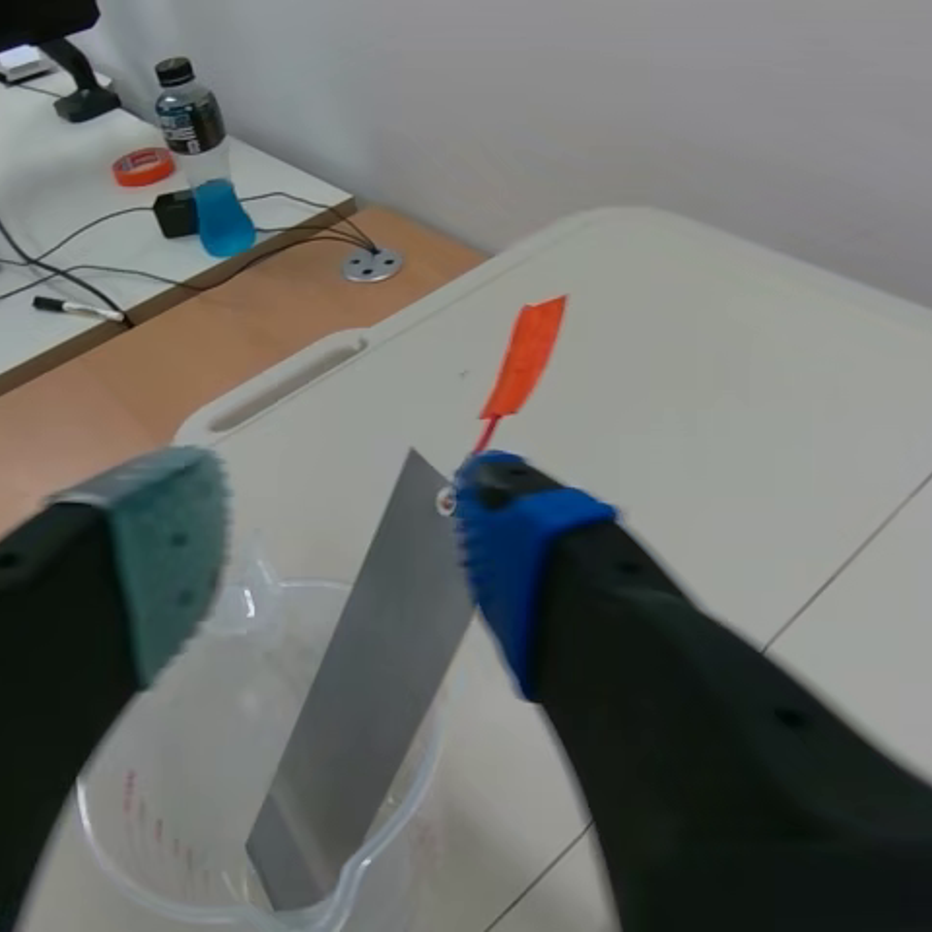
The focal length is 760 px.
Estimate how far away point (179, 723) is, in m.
0.228
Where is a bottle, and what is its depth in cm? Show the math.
Position in the image: (193, 125)
Edges: (173, 59), (230, 255)
Size in pixels = √((230 - 173)² + (255 - 59)²) = 204 px
True size ≈ 22.8 cm
Depth = focal length · true size / size in pixels = 760 · 22.8 / 204 = 84.9 cm
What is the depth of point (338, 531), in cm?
35.3
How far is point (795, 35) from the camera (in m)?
0.513
